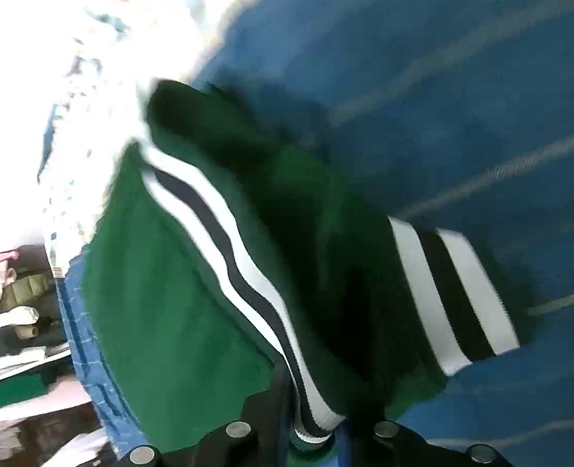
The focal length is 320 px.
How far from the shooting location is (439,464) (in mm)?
52

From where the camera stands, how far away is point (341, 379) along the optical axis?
0.089m

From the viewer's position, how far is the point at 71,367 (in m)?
1.763

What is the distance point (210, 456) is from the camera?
0.192ft

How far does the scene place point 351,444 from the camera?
0.066 meters

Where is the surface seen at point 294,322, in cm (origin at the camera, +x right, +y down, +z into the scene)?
(0.2, 2.9, 10.1)

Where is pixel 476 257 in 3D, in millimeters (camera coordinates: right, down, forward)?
(74, 7, 108)

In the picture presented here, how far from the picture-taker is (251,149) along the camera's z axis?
0.506 feet

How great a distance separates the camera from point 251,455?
0.062 m

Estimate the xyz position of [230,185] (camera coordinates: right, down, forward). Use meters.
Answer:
(-0.023, -0.020, 0.128)

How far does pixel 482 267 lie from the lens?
10.6 cm

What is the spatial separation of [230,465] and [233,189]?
0.325 ft

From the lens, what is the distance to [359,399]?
8.4cm
